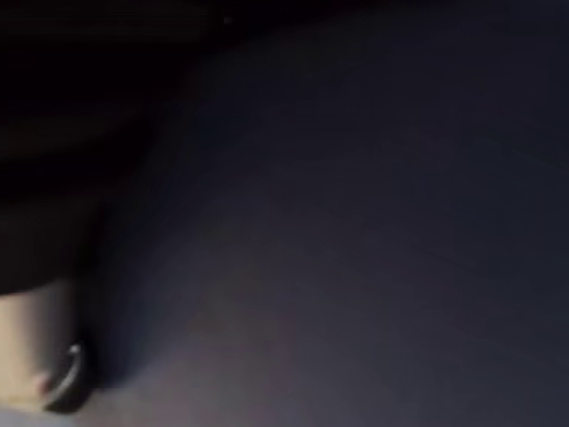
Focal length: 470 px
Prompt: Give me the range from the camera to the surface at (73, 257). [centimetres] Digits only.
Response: 7.2

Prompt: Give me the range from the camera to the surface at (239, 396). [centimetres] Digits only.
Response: 6.9

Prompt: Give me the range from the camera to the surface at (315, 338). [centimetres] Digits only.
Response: 6.1

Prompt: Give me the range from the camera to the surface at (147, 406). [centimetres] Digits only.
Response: 8.1

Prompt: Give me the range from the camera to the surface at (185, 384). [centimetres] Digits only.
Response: 7.5

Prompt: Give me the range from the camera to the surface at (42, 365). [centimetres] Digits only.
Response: 7.8

